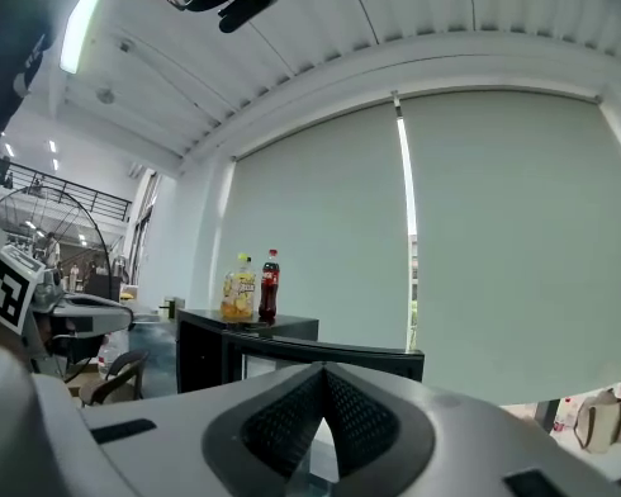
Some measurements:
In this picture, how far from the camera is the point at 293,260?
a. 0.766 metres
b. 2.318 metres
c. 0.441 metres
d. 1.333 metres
d
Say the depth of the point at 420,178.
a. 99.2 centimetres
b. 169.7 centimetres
a
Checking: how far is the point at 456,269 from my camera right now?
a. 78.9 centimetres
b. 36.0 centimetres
a
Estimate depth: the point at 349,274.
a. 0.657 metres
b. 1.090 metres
b
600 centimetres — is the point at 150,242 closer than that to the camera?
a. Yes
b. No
a
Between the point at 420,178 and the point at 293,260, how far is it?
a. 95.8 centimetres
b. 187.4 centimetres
a
